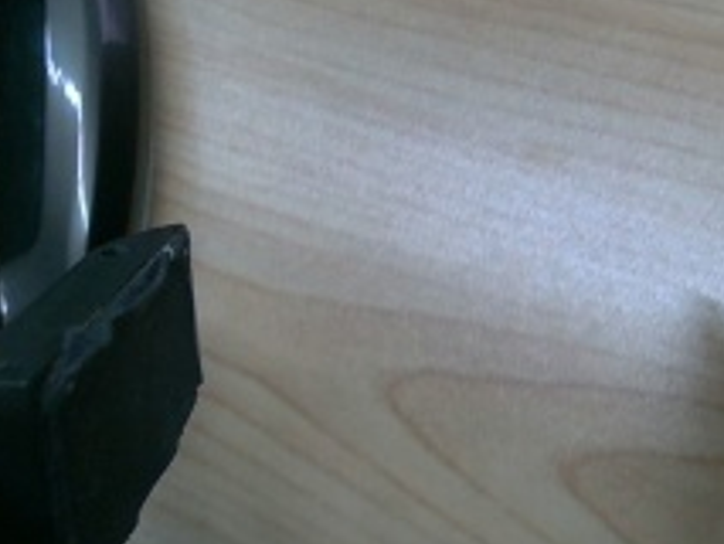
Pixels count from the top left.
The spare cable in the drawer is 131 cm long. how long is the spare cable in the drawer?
The spare cable is 131 cm long.
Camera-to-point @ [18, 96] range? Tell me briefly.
It's 12.7cm away.
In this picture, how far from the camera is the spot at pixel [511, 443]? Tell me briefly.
Roughly 11.1cm from the viewpoint.
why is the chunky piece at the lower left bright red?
It's black, not red.
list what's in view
A light wood-grain surface, a chunky black piece that looks like a gripper finger, and part of a glossy silver and black object.
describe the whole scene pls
A blurry close-up of a pale wood-grain surface with a soft patch of light across it. A scuffed black piece, probably a gripper finger, comes in at the lower left, with part of a shiny silver and black curved object above it. The rest of the surface is mostly clear, with a faint shadow at the right edge.
